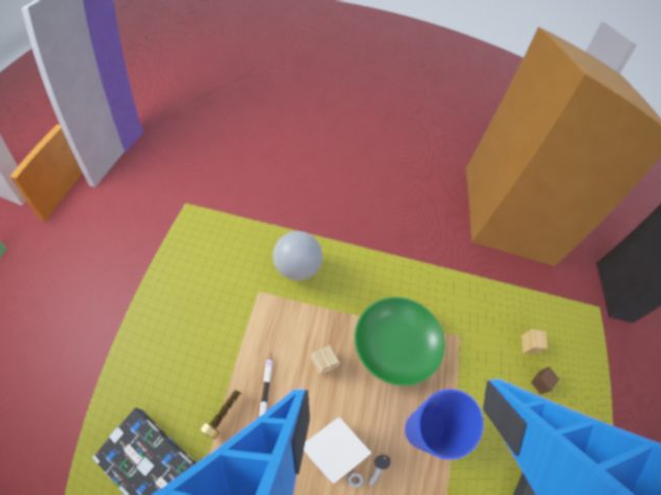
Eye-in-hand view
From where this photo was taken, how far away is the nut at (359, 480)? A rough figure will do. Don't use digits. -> Thirty-one centimetres
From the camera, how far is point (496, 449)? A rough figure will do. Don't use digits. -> Thirty-five centimetres
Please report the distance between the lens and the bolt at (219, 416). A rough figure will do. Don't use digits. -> Thirty-three centimetres
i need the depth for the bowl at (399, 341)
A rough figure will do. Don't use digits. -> Forty-two centimetres
